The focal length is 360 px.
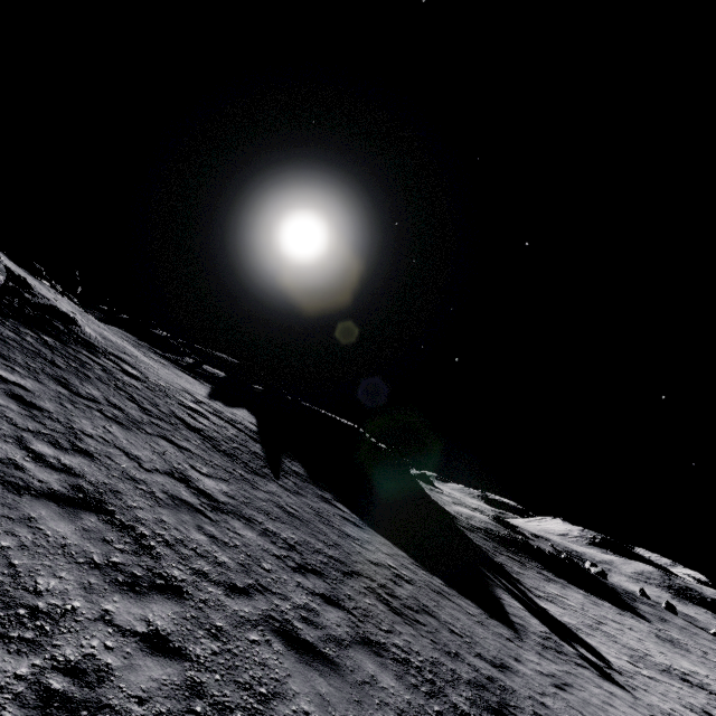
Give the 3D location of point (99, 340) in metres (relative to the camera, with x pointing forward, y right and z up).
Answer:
(20.92, -15.14, 1.01)

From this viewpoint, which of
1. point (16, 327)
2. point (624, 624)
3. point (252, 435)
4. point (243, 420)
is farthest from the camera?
point (624, 624)

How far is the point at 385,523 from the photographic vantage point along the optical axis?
18375mm

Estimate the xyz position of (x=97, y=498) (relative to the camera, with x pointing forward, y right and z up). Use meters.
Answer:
(6.44, -4.68, -2.53)

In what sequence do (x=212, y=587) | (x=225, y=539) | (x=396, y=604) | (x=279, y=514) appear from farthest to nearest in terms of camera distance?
(x=279, y=514) → (x=396, y=604) → (x=225, y=539) → (x=212, y=587)

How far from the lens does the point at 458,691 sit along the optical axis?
7.04 meters

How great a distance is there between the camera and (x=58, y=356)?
13.5 m

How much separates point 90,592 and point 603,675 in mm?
17586

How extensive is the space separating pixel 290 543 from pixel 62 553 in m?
5.50

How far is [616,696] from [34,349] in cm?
2285

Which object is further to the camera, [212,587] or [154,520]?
[154,520]

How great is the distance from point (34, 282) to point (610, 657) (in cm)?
3708

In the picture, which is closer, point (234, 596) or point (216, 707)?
point (216, 707)

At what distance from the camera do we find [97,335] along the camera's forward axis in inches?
879

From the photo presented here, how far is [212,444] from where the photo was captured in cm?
1394

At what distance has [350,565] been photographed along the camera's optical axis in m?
10.2

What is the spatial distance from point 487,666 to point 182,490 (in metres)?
8.70

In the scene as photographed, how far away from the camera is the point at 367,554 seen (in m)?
12.0

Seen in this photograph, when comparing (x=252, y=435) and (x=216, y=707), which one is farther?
(x=252, y=435)

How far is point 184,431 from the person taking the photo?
13.5 m

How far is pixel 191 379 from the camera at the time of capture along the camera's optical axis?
28.2m

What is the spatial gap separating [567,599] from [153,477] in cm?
3261

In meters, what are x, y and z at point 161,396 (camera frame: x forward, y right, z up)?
(16.84, -9.24, -1.82)
